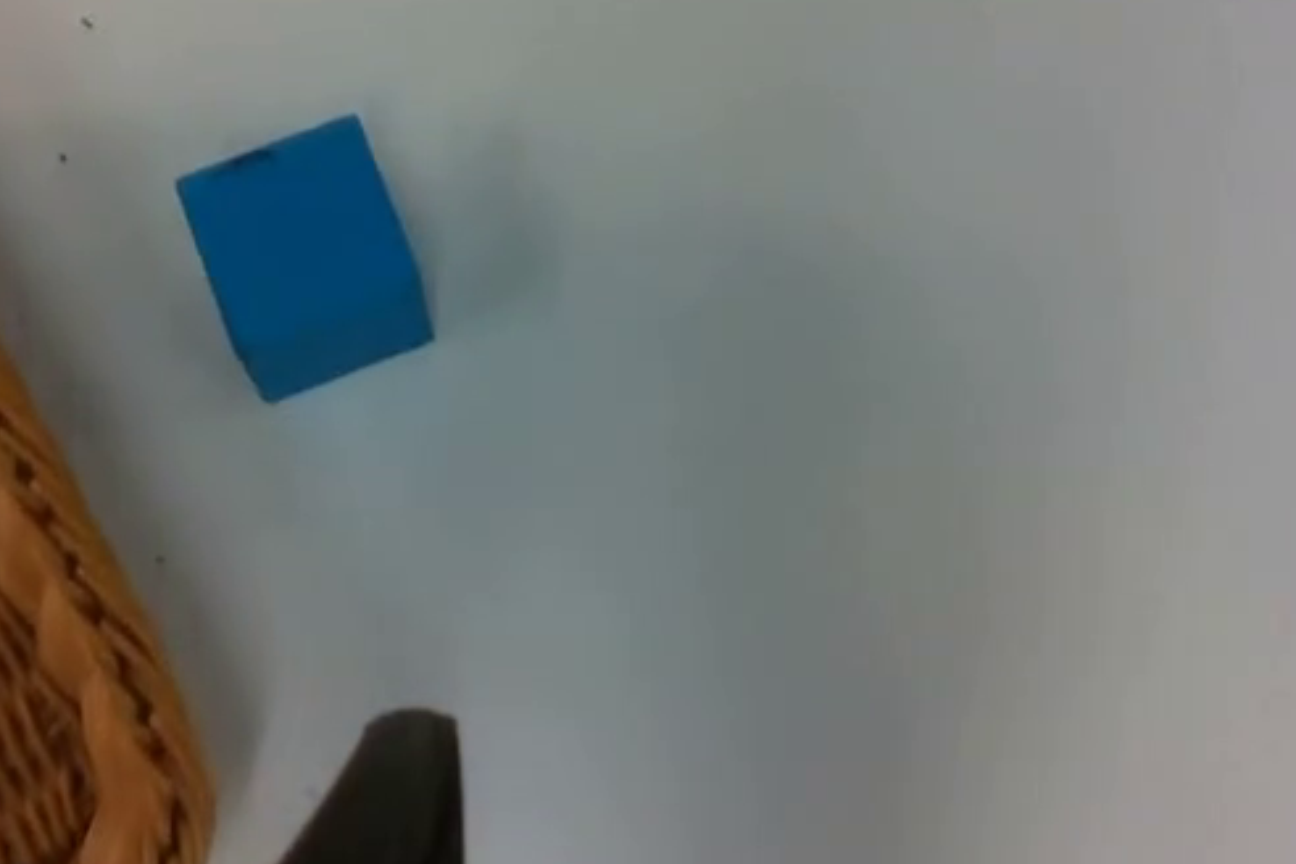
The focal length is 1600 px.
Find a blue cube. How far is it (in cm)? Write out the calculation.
Location: (304, 256)
Edges: (265, 145), (350, 371)
Size in pixels = √((350 − 265)² + (371 − 145)²) = 241 px
Real size ≈ 6.5 cm
Distance from the camera = focal length × real size / size in pixels = 1600 × 6.5 / 241 = 43.2 cm
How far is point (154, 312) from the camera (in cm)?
45.0
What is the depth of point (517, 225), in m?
0.456
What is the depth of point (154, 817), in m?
0.344
